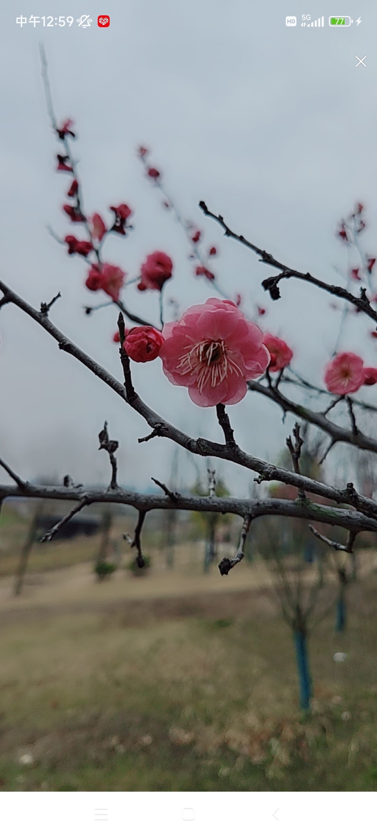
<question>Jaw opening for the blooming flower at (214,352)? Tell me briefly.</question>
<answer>About 2.6 cm across.</answer>
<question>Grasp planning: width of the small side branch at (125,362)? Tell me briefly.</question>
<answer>0.2 cm</answer>
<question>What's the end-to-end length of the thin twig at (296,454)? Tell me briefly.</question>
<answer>Somewhere around 2.4 cm.</answer>
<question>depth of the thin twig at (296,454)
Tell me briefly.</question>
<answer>Depth: 17.4 cm.</answer>
